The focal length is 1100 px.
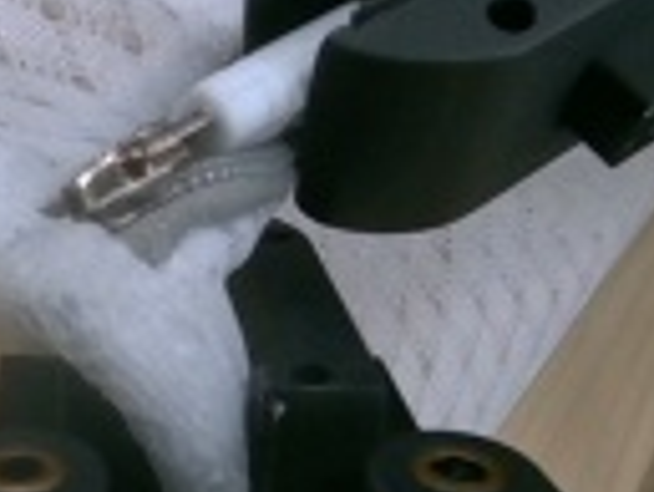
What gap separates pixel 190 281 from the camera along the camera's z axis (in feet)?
0.277

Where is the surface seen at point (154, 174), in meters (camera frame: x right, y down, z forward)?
(-0.013, -0.005, 0.080)

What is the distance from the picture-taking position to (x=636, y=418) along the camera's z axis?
0.254m

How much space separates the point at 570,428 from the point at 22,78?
0.137m

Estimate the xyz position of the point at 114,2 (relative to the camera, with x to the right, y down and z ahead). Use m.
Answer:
(-0.033, -0.038, 0.167)

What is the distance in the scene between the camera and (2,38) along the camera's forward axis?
0.152 m

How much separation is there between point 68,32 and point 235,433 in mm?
95

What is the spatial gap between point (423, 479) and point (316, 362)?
13 millimetres

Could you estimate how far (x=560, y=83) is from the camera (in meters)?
0.081

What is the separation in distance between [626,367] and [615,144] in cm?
18.3

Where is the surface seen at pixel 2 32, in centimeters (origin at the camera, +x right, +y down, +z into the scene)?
(-4.6, -3.1, 15.2)

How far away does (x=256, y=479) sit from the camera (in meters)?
0.080

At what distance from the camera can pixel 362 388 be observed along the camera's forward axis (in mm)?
79

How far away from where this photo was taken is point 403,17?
7.5 cm

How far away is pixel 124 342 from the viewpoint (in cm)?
8.0

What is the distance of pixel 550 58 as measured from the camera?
3.04 inches
